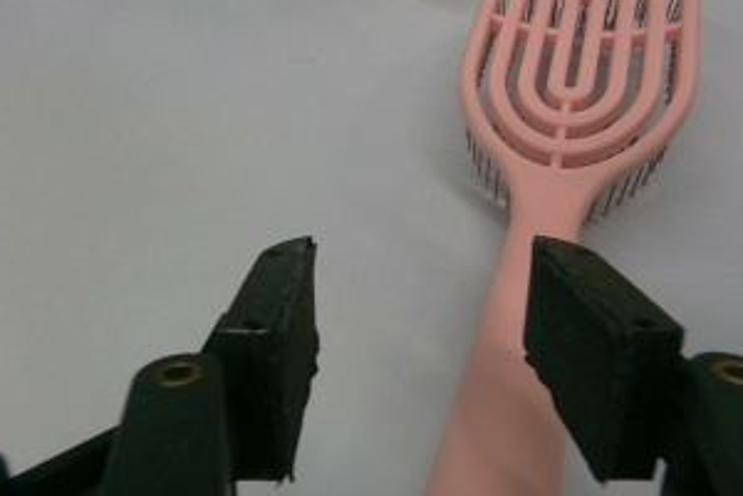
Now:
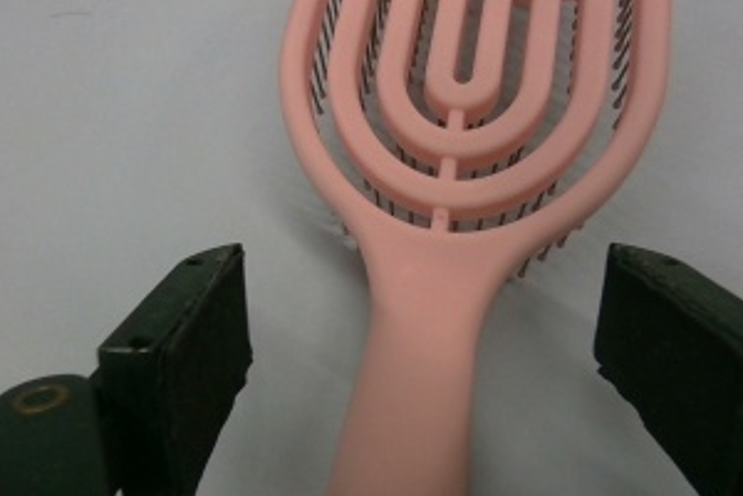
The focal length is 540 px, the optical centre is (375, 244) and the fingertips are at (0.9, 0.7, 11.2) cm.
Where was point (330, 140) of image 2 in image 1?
[490, 117]
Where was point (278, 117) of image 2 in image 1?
[455, 107]
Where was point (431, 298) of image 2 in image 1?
[551, 201]
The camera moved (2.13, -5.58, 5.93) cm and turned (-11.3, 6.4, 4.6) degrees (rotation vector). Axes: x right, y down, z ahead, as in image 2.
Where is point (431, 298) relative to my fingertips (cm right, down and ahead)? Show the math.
In image 1: (551, 201)
Lens distortion: small
Corrected for the turn = (551, 201) rotated by (11.3, -6.4, -4.6) degrees = (483, 82)
Parallax in y = 82 - 298 = -216 px
Pixels from centre = 82 - 244 = -162 px
Depth = (focal length * move down - pixels from centre * move ahead) / parallax = (540 * (-5.58) - (-162) * 5.93) / (-216) = (-3013.2 - (-960.66)) / (-216) = -2052.54 / (-216) = 9.5 cm
Right of the camera = (x - centre x) * depth / focal length = (431 - 375) * 9.5 / 540 = 1.0 cm
Down from the camera = (y - centre y) * depth / focal length = (298 - 244) * 9.5 / 540 = 0.9 cm
Offset = (right, down, depth) - fingertips = (1.0, 0.9, 9.5) - (0.9, 0.7, 11.2) = (0.1, 0.2, -1.7) cm
Would the fingertips close on that exact spot? yes
